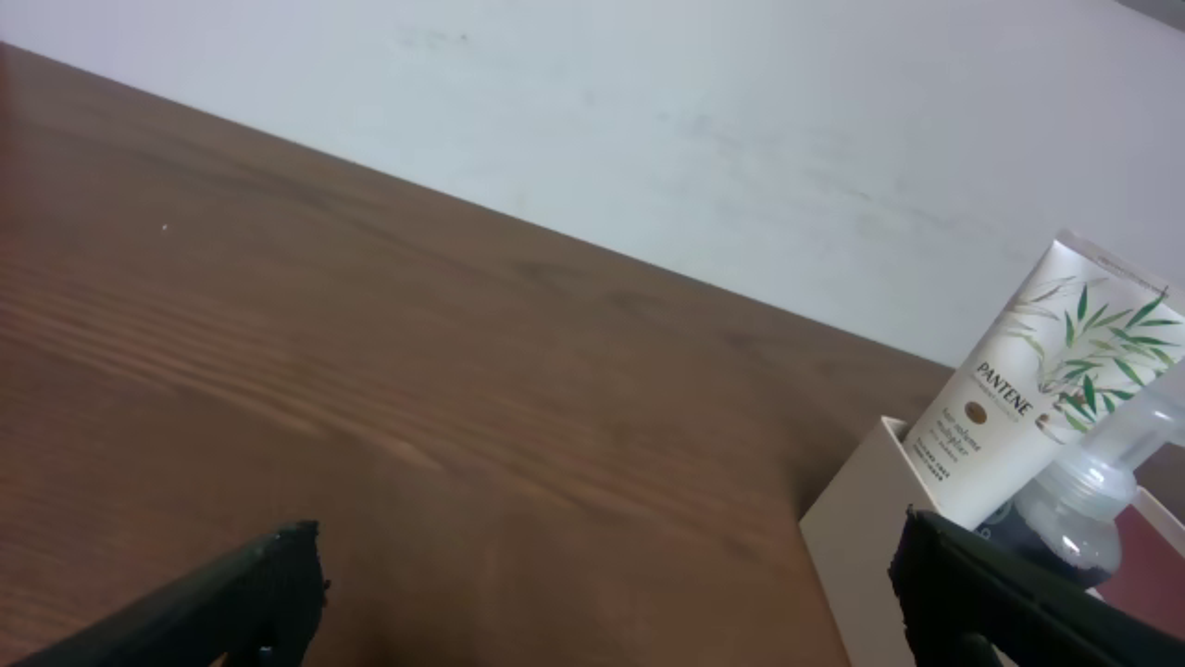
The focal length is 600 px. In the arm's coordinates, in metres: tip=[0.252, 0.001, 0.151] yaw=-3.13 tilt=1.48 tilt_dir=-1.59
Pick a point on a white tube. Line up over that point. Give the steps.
White tube: at (1084, 339)
Where the gripper would land: below the picture
Gap right in the picture: about 0.210 m
Gap up in the picture: about 0.149 m
Picture right, in the arm's axes = (cos(yaw), sin(yaw)) = (cos(-3.13), sin(-3.13)) = (-1.000, -0.012)
Picture up, in the arm's axes = (-sin(yaw), cos(yaw)) = (0.012, -1.000)
Move = gap right * picture right + gap up * picture up = 0.210 * (-1.000, -0.012) + 0.149 * (0.012, -1.000) = (-0.208, -0.152) m
Goal = tip + move = (0.252, 0.001) + (-0.208, -0.152) = (0.044, -0.151) m
Length of the move = sqrt((-0.208)^2 + (-0.152)^2) = 0.258 m
Lined up already (within 0.02 m)? 0.258 >= 0.02, so no
